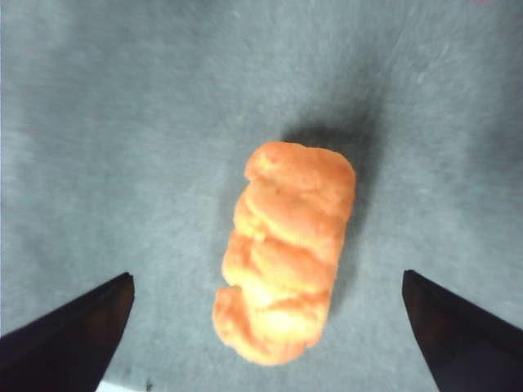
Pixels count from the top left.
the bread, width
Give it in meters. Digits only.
0.053
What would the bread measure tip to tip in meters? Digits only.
0.099
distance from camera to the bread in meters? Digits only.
0.159
